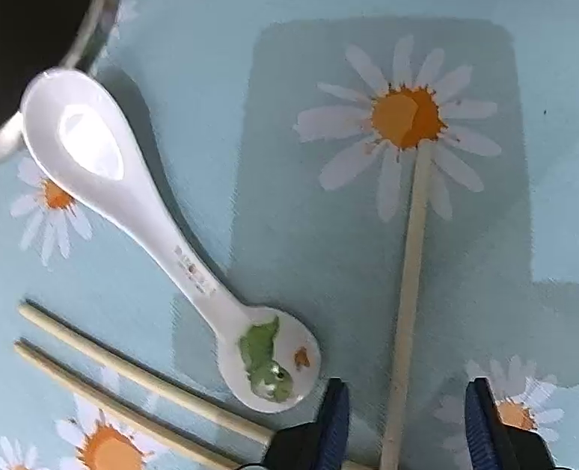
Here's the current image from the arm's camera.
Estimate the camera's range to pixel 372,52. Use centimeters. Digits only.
15.5
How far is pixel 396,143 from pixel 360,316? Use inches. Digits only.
2.2
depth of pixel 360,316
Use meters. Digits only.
0.136
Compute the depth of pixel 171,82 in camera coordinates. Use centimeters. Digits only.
16.9
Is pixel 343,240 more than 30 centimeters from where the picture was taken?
no
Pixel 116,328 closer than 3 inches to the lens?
no
